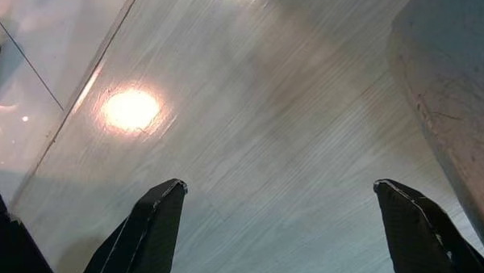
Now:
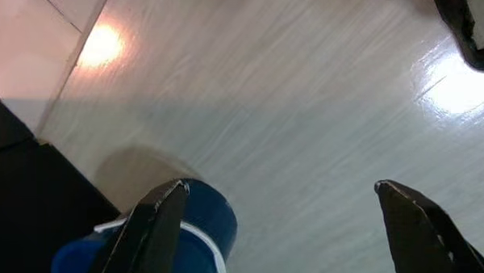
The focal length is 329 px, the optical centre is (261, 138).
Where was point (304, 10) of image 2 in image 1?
[289, 106]
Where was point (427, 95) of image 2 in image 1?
hidden
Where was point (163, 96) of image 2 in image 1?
[133, 185]
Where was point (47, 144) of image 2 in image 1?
[17, 221]
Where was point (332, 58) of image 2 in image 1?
[321, 164]
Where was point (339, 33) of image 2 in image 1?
[329, 135]
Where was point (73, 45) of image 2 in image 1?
[53, 121]
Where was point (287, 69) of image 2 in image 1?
[268, 172]
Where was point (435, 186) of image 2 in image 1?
out of view
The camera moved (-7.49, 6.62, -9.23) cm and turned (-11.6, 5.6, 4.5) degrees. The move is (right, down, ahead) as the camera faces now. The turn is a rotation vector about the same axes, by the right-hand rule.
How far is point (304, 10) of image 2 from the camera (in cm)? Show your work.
Match in image 1: (289, 106)
Lens distortion: small
Corrected for the turn = (289, 106) rotated by (11.6, -5.6, -4.5) degrees = (252, 36)
Shift in x = 252 - 304 = -52 px
Pixels from centre = 252 - 261 = -9 px
Depth = (focal length * move right - pixels from centre * move ahead) / shift = (329 * (-7.49) - (-9) * (-9.23)) / (-52) = (-2464.21 - 83.07) / (-52) = -2547.28 / (-52) = 49.0 cm
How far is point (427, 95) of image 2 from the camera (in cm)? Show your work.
Match in image 1: hidden, so can't triangulate
Estimated depth ~ 48.7 cm
